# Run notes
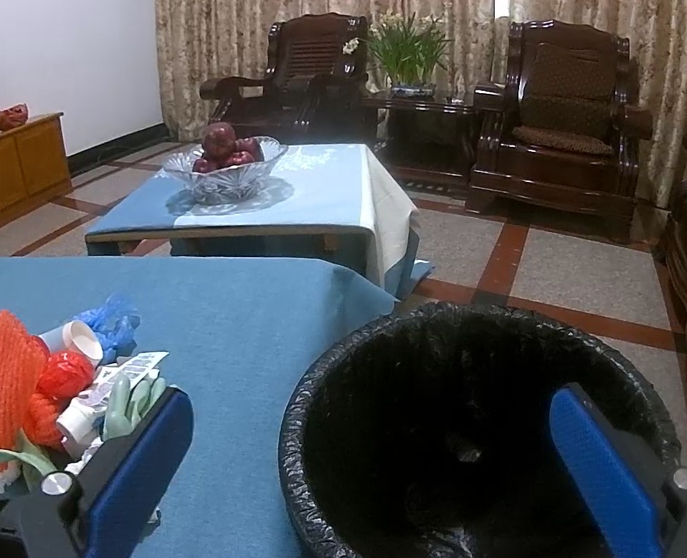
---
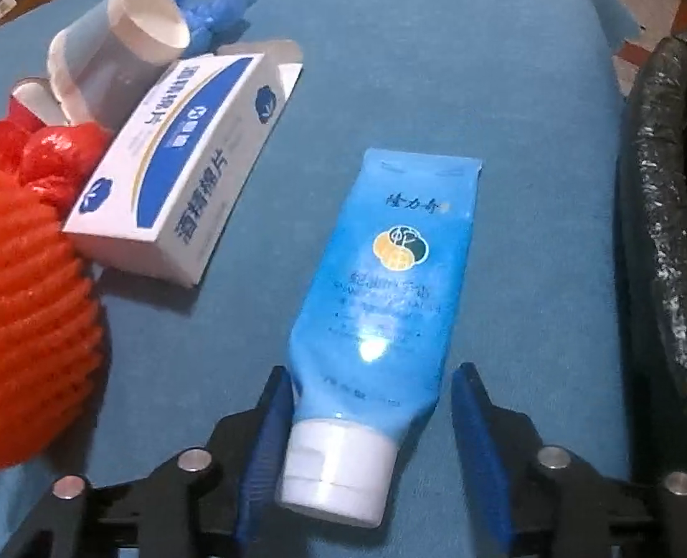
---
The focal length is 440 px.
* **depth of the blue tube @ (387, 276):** 0.4 feet
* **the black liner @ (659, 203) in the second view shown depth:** 0.3 feet
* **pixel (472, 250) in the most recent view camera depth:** 0.5 feet
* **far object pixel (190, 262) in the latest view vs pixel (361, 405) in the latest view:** Pixel (190, 262) in the latest view
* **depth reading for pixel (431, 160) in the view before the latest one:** 7.6 feet
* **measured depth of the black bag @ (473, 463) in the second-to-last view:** 1.6 feet
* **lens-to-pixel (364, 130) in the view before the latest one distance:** 8.2 feet
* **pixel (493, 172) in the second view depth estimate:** 0.5 feet
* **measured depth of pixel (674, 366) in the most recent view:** 0.3 feet
